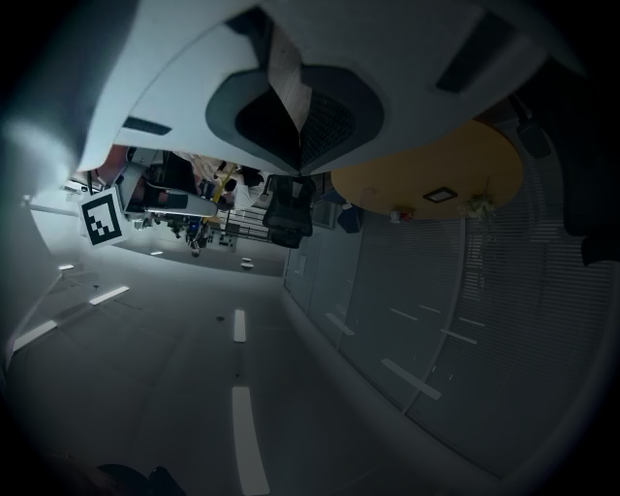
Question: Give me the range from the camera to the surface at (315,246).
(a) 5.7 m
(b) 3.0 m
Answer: (b)

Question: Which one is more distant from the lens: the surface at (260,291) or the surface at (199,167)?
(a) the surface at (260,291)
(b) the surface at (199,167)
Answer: (a)

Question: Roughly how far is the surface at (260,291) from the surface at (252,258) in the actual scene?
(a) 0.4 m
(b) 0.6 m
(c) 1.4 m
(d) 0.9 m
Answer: (c)

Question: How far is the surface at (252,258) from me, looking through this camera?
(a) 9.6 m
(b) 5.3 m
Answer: (b)

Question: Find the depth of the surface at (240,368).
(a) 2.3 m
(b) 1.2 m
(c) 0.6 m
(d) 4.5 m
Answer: (a)

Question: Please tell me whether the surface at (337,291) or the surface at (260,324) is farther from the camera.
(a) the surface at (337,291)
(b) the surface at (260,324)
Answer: (b)

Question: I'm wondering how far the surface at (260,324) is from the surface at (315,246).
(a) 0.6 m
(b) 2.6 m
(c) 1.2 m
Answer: (b)

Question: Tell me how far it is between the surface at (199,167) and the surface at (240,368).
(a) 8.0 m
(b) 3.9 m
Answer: (b)

